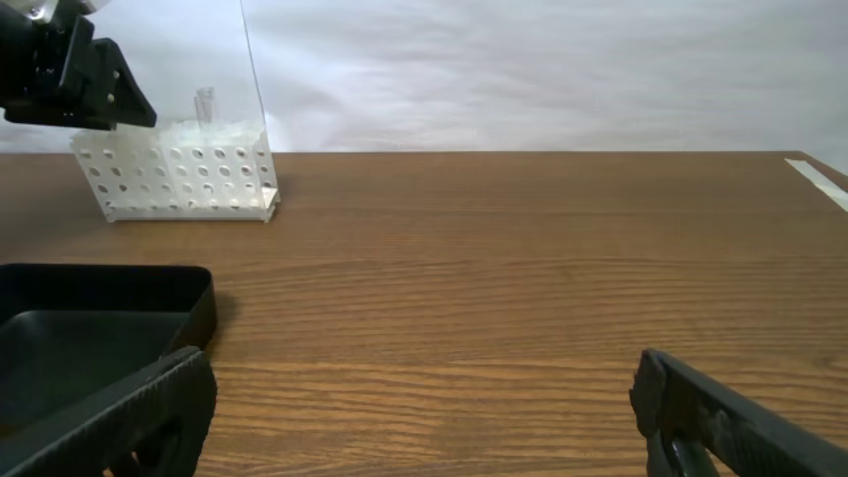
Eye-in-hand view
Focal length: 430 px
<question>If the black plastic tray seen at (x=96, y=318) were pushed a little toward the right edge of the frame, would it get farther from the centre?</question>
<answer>no</answer>
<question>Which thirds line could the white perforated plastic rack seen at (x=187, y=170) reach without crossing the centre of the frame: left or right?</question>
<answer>left</answer>
